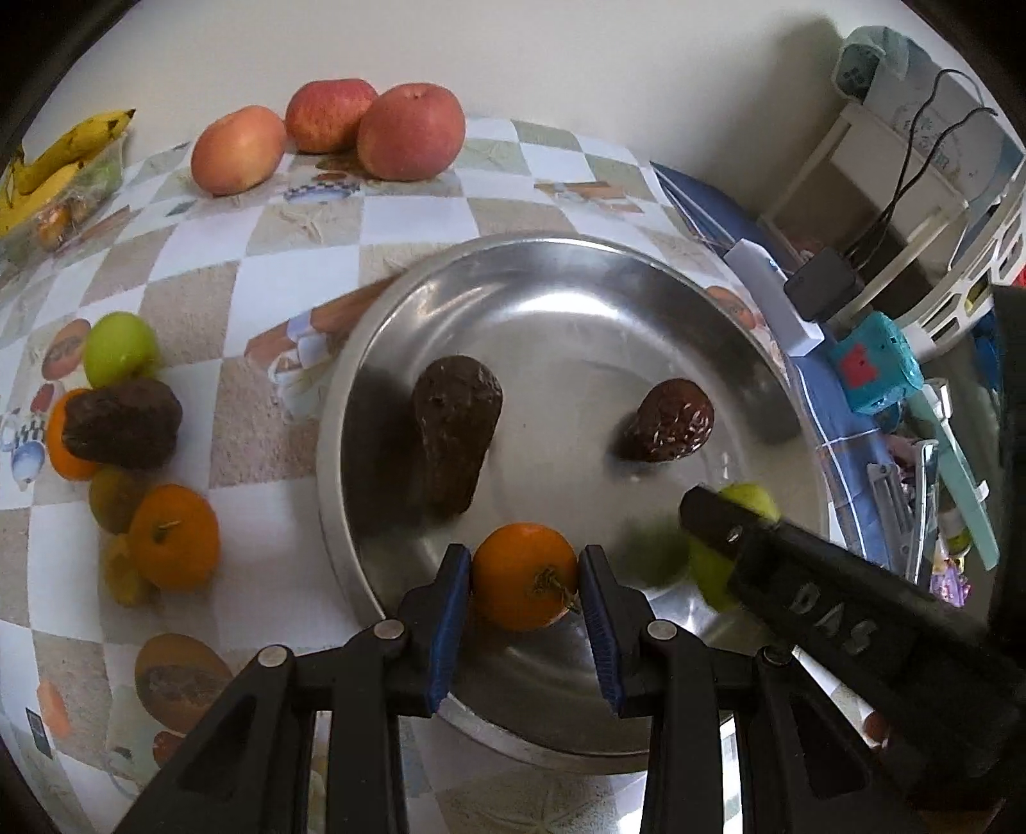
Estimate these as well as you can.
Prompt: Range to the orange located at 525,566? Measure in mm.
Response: Its depth is about 108 millimetres.

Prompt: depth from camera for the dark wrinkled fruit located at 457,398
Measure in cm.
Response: I'd say 13 centimetres.

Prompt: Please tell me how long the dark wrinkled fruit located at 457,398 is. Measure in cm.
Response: Around 5 centimetres, longest side.

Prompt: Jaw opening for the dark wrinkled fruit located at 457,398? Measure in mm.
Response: Maybe 24 millimetres.

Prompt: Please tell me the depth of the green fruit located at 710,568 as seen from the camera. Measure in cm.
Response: Somewhere near 13 centimetres.

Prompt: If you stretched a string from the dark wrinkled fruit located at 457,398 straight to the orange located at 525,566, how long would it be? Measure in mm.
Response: 58 millimetres

